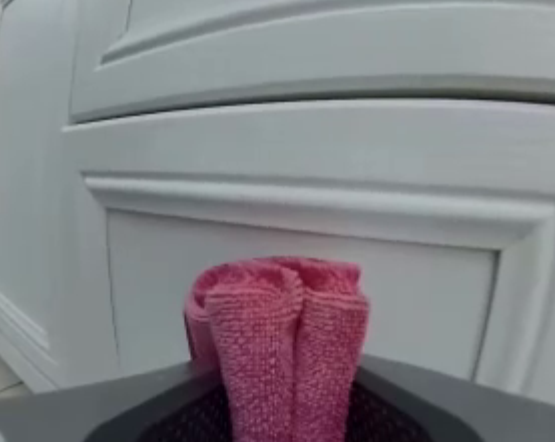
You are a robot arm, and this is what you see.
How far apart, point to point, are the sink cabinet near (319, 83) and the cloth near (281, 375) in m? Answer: About 0.101 m.
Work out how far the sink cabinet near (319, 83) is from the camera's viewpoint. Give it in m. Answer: About 0.109 m.
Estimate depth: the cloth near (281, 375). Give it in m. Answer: About 0.076 m.
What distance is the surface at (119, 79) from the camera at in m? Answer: About 0.153 m.
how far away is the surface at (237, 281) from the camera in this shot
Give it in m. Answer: About 0.081 m.
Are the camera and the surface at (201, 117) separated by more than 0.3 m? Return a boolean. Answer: False
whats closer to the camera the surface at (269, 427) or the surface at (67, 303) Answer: The surface at (269, 427).
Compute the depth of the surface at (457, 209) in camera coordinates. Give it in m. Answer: About 0.088 m.
